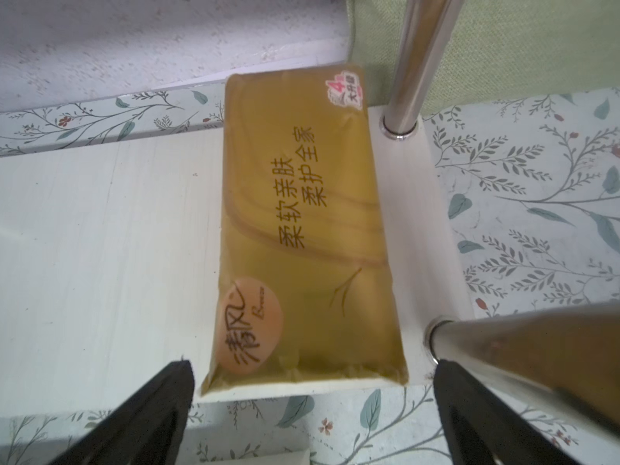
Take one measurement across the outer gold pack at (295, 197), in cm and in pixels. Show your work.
Physical size ≈ 14.1 cm
Edges: (290, 70), (304, 380)
Size in pixels = √((304 − 290)² + (380 − 70)²) = 310 px
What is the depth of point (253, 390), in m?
0.10
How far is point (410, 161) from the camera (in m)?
0.21
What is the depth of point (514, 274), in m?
0.23
